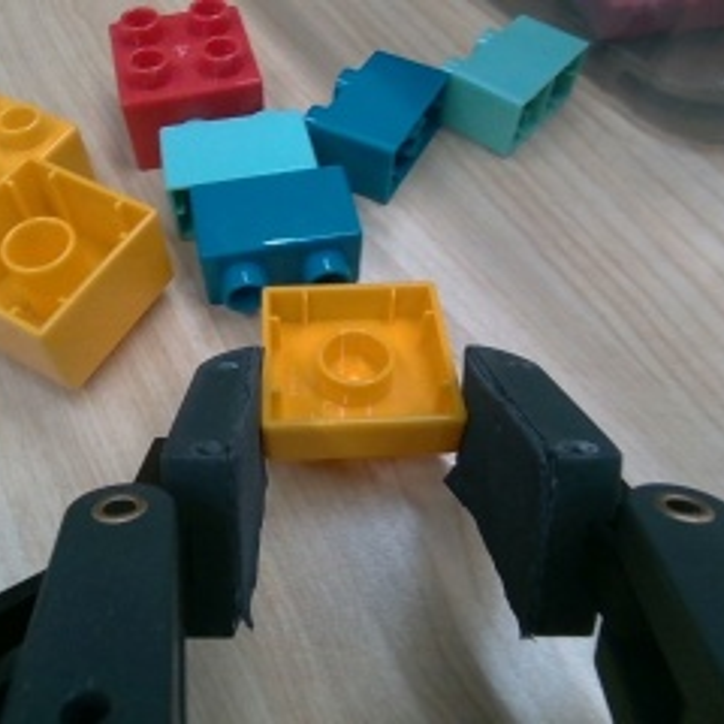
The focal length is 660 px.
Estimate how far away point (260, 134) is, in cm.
14.0
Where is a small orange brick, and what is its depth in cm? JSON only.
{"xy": [357, 369], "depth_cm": 9.9}
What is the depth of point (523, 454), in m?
0.07
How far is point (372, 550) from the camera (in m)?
0.11
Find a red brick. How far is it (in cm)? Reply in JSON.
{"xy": [188, 55], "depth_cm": 14.8}
